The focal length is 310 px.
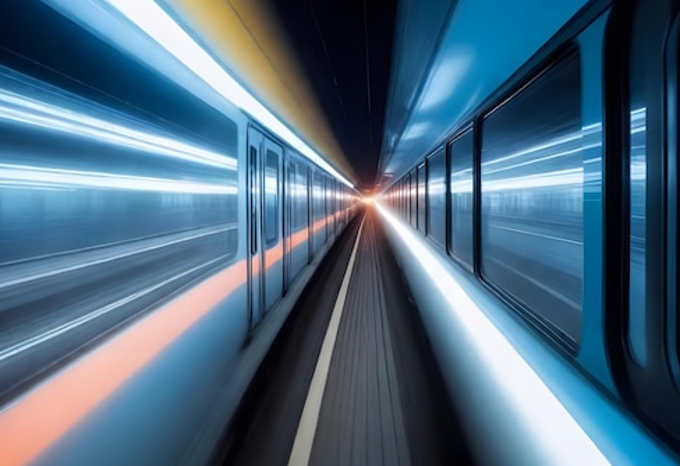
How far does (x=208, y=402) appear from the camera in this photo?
1.91 metres

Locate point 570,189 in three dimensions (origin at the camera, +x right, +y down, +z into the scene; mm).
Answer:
(901, -177, 1160)

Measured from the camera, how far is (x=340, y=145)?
20.3 ft

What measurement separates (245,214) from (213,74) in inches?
42.0

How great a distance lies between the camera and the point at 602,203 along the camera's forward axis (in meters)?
0.81

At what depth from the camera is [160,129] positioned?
55.2 inches

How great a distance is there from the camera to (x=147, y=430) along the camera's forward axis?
133cm

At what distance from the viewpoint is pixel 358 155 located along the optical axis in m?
7.53

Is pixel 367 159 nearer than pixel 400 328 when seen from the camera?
No

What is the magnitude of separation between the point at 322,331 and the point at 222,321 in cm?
138

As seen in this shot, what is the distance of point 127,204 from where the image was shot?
3.93ft

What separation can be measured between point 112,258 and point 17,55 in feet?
2.12

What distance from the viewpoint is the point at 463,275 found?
92.6 inches

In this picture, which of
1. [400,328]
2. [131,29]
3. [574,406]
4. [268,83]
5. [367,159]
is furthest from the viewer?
[367,159]

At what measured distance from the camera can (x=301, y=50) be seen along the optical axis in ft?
7.18

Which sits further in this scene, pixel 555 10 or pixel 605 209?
pixel 555 10

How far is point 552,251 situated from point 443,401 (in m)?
1.29

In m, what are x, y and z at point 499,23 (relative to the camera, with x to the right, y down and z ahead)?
(0.73, -0.96, 1.30)

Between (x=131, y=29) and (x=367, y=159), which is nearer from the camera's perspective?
(x=131, y=29)

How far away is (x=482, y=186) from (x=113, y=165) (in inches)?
77.5

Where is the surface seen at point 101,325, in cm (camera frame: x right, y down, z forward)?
(-79, 30, 108)

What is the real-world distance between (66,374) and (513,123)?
83.8 inches

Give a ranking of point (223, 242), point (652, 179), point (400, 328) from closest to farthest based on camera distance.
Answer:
point (652, 179) < point (223, 242) < point (400, 328)
